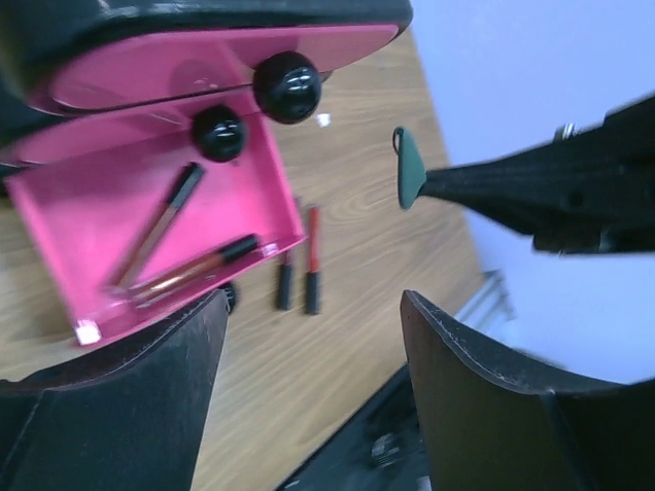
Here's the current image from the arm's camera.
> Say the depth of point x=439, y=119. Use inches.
I'd estimate 24.5 in.
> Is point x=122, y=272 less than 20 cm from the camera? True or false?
false
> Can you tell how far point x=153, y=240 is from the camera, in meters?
Somewhere near 0.259 m.
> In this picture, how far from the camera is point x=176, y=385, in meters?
I'd say 0.101 m.
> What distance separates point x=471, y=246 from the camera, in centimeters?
Maybe 63.3 cm.
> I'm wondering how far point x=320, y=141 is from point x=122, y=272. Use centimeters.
About 24.2 cm apart.
